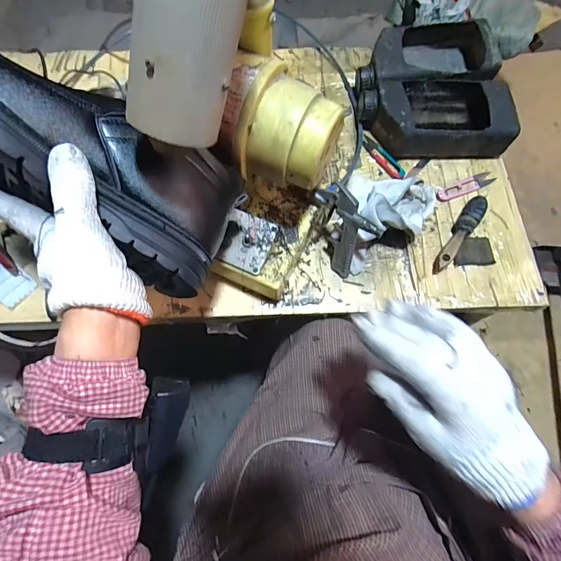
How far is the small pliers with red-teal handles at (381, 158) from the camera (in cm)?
57.3
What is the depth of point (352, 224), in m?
0.46
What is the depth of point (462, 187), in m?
0.56
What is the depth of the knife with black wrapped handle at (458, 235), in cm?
52.0
